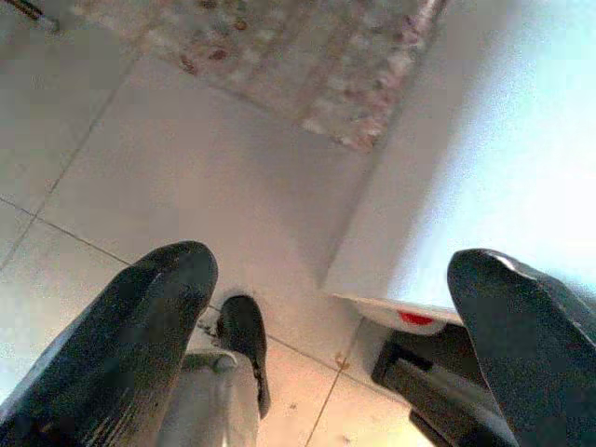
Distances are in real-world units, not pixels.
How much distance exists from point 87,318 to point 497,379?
0.270ft

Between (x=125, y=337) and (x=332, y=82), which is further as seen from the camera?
(x=332, y=82)

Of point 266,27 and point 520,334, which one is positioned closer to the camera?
point 520,334

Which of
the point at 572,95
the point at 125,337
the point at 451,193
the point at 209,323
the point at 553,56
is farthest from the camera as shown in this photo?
the point at 209,323

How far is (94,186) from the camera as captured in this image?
0.661 meters

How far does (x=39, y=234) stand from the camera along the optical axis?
64.6 cm

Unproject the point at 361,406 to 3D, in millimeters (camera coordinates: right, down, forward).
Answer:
(108, 314, 633)

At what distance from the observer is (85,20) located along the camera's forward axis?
0.700 meters

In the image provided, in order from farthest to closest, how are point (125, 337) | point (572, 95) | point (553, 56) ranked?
point (553, 56) > point (572, 95) > point (125, 337)

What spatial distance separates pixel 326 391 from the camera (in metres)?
0.633

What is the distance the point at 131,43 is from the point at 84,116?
0.162 metres

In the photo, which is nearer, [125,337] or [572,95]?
[125,337]

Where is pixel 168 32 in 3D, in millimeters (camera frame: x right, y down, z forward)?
(-240, -348, 701)

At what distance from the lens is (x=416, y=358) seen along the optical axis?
1.753 ft

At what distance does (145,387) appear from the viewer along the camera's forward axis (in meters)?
0.067

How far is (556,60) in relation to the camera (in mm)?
205

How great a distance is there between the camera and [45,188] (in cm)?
65.7

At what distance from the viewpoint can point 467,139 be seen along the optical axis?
0.950 feet

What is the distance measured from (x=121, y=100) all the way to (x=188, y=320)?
2.306ft

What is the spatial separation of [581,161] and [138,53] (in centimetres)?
73.9

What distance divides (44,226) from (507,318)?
744mm

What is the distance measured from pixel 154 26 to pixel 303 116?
327 mm

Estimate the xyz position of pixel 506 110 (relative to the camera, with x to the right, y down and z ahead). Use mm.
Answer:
(134, -70, 242)
